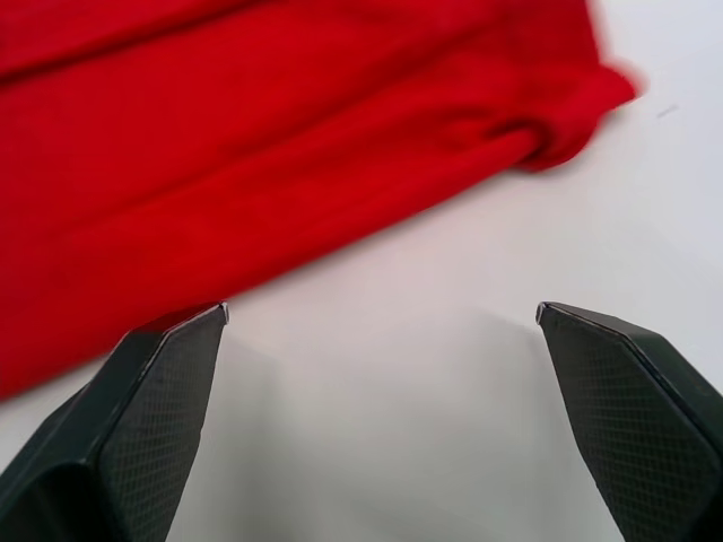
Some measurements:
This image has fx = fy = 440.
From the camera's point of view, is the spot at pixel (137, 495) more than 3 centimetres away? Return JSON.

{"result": true}

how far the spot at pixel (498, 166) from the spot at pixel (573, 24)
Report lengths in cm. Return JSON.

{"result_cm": 5.9}

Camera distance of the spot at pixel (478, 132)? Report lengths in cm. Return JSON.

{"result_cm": 13.8}

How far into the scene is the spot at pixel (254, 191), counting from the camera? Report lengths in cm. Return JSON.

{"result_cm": 12.9}

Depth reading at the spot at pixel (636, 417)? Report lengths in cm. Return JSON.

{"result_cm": 6.7}

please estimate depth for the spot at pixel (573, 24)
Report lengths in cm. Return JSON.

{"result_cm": 14.5}

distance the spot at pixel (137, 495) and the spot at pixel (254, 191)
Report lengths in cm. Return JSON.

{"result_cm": 8.7}

